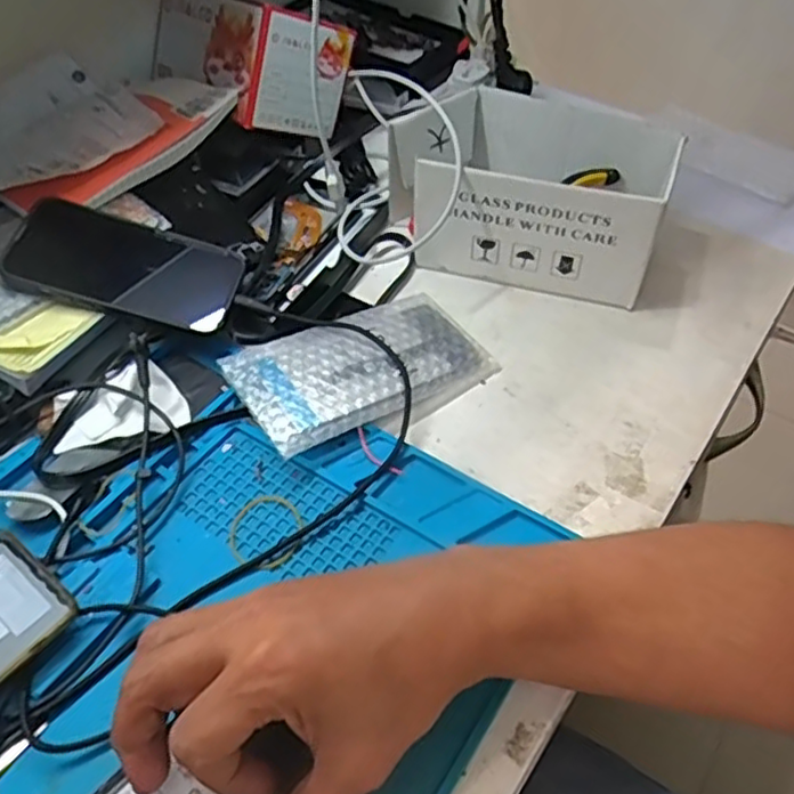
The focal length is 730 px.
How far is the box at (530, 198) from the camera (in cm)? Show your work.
Endpoints: (387, 156), (664, 213)
Real span ≈ 22.1 cm
Span in the image = √((664 − 387)² + (213 − 156)²) = 283 px
Depth = focal length × real span ÷ span in the image = 730 × 22.1 ÷ 283 = 57.0 cm
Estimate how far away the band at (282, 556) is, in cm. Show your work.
Endpoints: (229, 525), (304, 524)
Real span ≈ 4.3 cm
Span in the image = √((304 − 229)² + (525 − 524)²) = 75 px
Depth = focal length × real span ÷ span in the image = 730 × 4.3 ÷ 75 = 41.9 cm
